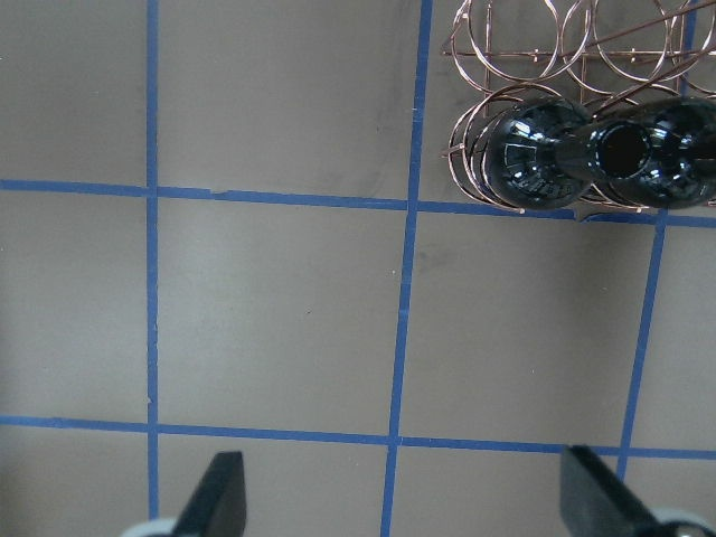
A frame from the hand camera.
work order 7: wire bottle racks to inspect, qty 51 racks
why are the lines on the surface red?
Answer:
they're not red, they're blue.
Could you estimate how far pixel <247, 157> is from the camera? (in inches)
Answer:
around 18.8 inches
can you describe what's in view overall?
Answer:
a flat grey surface is marked off into a grid with coloured lines. a coppery wire rack with looped rings sits at the top right with dark, glossy bottles in it. two dark gripper tips poke in along the bottom edge.
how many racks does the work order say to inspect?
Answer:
it says to inspect 51 racks.
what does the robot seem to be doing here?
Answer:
it looks like it's handling dark bottles at a wire rack, maybe loading or unloading them.
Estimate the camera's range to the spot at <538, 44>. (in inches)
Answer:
around 18.2 inches
